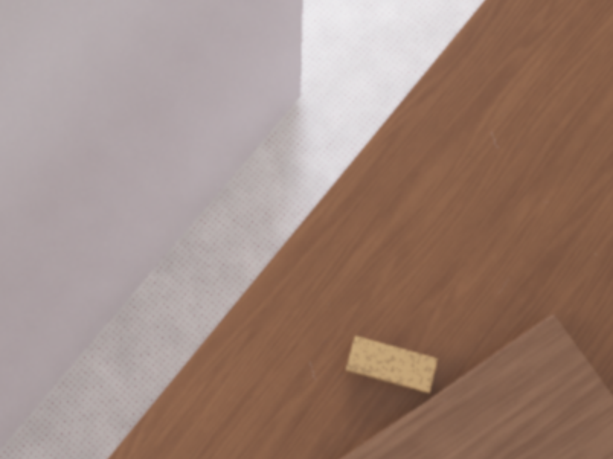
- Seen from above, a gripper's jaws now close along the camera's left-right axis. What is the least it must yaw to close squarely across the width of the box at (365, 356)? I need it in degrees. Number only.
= 79
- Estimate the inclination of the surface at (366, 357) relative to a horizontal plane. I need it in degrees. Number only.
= 0
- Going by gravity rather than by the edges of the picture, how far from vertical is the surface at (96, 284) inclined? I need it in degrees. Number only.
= 0
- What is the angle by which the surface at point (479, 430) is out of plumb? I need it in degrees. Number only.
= 90
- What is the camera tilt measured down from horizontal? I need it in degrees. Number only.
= 78
